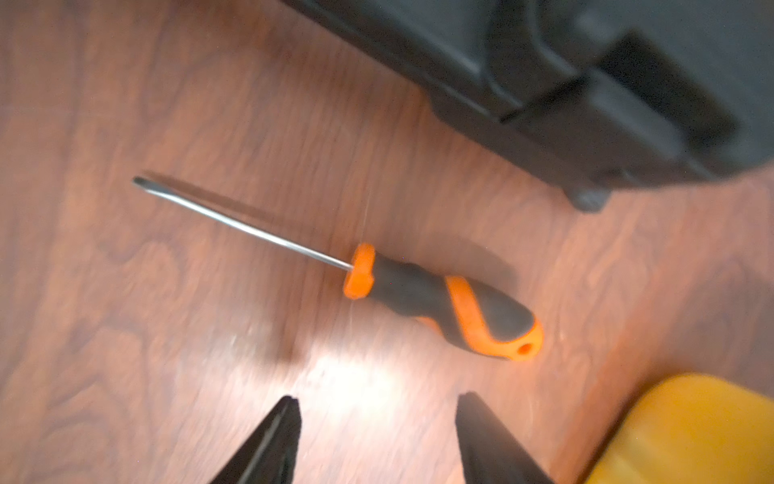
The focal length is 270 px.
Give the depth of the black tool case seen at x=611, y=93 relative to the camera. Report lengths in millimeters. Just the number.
54
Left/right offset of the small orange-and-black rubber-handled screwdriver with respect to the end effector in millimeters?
right 37
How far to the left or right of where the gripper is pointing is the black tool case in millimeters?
right 45
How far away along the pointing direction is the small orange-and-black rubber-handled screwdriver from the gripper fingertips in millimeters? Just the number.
16
